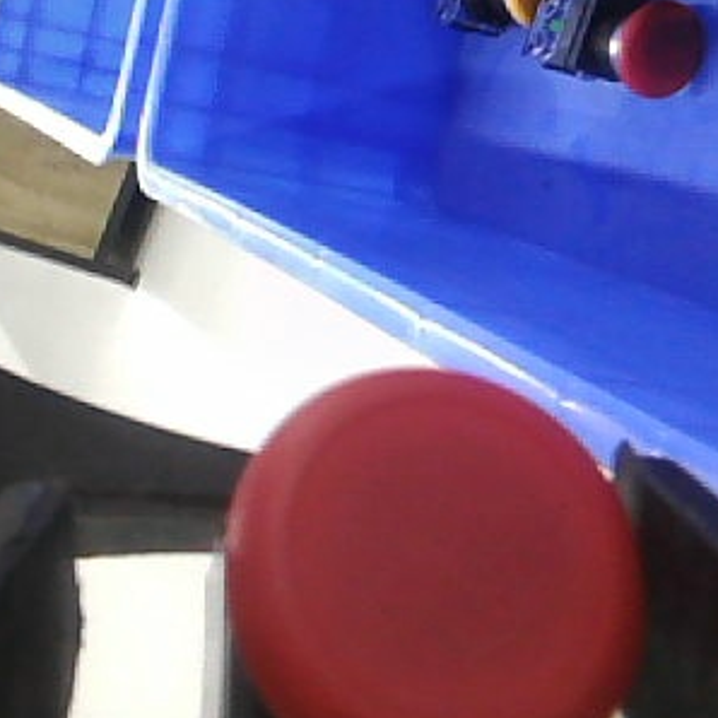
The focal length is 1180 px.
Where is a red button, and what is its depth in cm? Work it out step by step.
Location: (437, 593)
Endpoints: (230, 586), (642, 586)
Apparent span = 642 − 230 = 412 px
Physical span ≈ 3.6 cm
Distance = focal length × physical span ÷ apparent span = 1180 × 3.6 ÷ 412 = 10.3 cm
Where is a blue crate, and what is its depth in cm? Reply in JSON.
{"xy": [589, 244], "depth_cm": 50.9}
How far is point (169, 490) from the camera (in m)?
0.158
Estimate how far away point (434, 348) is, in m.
0.316
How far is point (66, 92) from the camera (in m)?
0.953
